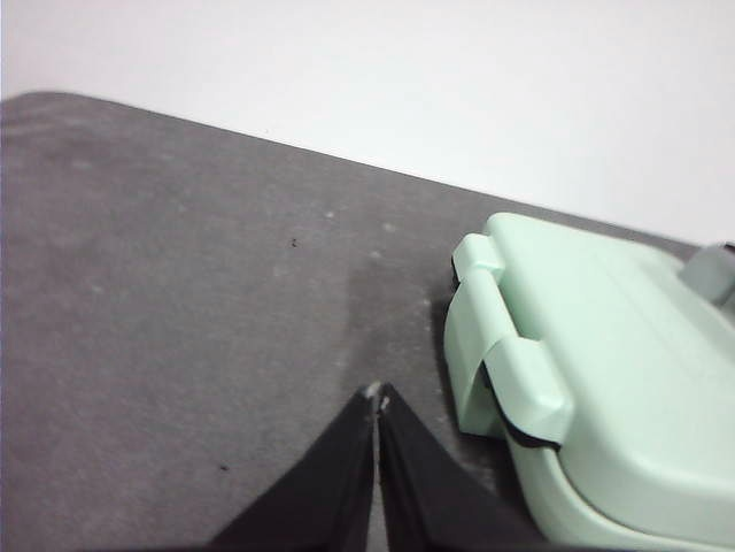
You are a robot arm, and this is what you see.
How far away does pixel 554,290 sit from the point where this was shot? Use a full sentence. Looking through the camera, pixel 554,290 is about 307 mm away.
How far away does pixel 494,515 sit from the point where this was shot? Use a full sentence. Looking through the camera, pixel 494,515 is about 71 mm away.
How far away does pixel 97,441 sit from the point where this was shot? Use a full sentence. Looking through the camera, pixel 97,441 is about 248 mm away.
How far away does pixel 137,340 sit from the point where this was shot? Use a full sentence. Looking through the camera, pixel 137,340 is about 310 mm away.
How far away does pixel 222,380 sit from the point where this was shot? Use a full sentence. Looking through the camera, pixel 222,380 is about 301 mm away.
